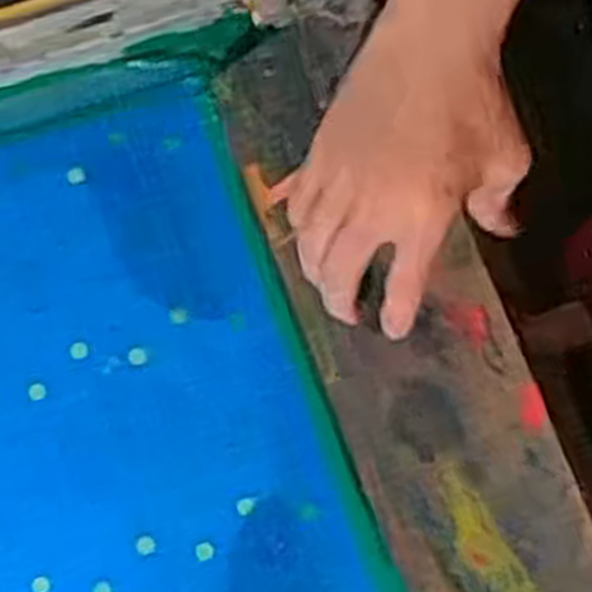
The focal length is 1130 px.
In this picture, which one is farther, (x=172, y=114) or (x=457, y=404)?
(x=172, y=114)

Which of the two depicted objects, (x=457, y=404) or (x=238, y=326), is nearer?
(x=457, y=404)

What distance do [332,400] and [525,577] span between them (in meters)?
0.14

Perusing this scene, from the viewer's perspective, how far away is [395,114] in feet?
1.66

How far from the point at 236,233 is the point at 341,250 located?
4.83 inches

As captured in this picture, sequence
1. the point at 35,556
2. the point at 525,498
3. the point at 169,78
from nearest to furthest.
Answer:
1. the point at 525,498
2. the point at 35,556
3. the point at 169,78

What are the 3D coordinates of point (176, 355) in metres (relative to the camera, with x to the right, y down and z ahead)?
(-0.066, 0.033, 0.632)

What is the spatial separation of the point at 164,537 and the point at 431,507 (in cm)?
14.5

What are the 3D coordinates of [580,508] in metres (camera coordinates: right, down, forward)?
(0.133, 0.100, 0.520)

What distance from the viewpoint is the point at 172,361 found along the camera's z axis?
0.63 m

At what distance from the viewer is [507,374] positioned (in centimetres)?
54.6

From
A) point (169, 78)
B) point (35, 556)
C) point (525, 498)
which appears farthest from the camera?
point (169, 78)

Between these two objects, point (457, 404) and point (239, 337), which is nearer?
point (457, 404)

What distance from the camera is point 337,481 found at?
0.61 meters

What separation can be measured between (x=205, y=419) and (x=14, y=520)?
113mm

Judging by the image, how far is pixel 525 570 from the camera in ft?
1.77

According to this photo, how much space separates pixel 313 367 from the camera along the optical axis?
0.62 meters

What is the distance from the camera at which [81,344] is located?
63.5 cm

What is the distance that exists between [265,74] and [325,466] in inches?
8.63

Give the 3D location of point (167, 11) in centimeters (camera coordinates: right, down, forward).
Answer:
(-7.4, -16.4, 65.6)

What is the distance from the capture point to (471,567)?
1.836 feet

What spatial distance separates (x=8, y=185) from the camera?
0.66m

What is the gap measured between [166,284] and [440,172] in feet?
0.65
